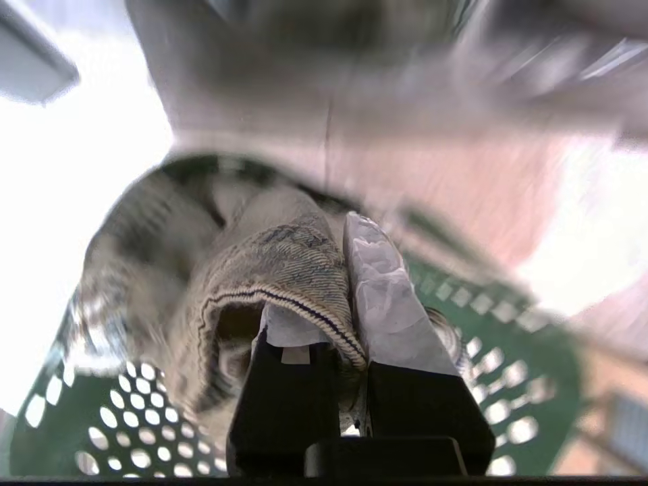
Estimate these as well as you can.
<question>What is the depth value of pixel (x=136, y=148) in centimeters? Number only.</question>
<answer>52.0</answer>
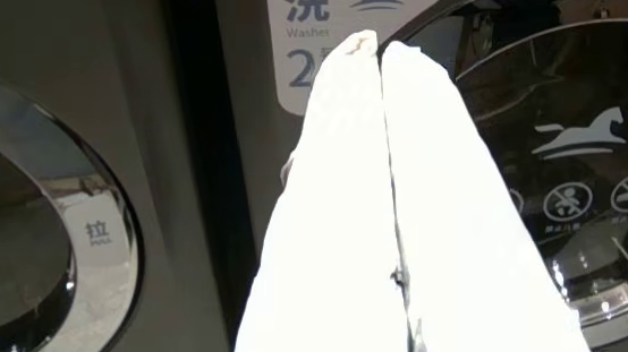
<question>What is the depth value of pixel (x=522, y=116) in centimeters? Number only.</question>
<answer>73.2</answer>
